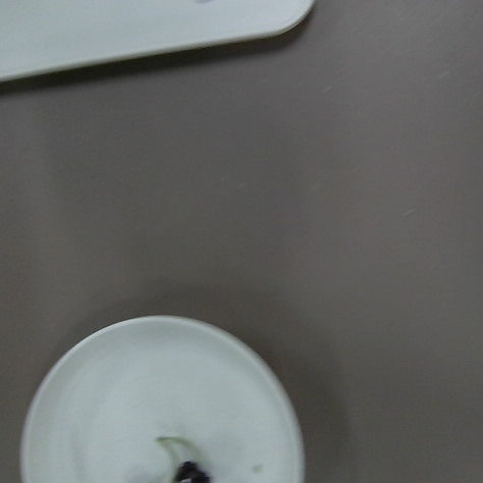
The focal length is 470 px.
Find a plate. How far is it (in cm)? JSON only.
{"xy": [92, 398], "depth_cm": 34.5}
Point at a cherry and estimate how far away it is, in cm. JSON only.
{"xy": [189, 474], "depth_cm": 33.5}
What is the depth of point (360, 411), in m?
0.329
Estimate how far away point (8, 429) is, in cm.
36.1
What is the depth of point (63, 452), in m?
0.341
